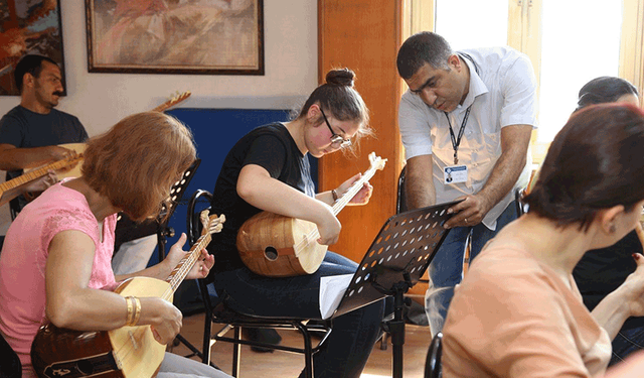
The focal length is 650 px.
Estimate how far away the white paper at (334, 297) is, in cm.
206.1
